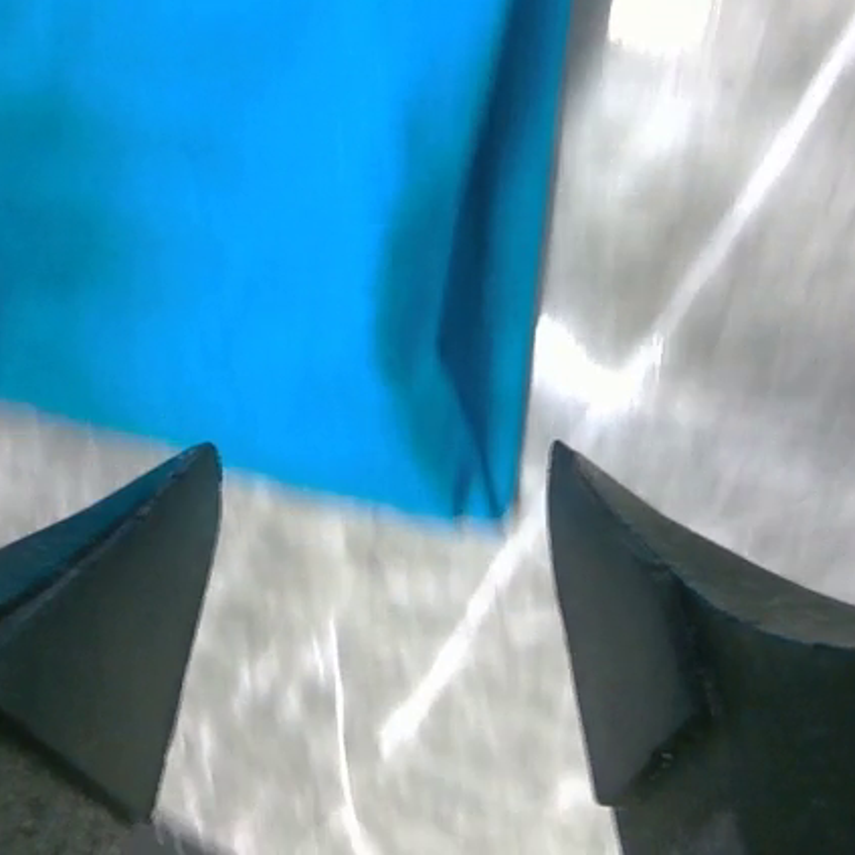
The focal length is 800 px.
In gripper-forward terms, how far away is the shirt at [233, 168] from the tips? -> Approx. 4.0 in
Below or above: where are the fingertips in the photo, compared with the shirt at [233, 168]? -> Below
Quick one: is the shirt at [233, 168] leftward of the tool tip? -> Yes
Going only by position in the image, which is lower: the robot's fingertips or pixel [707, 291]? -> The robot's fingertips
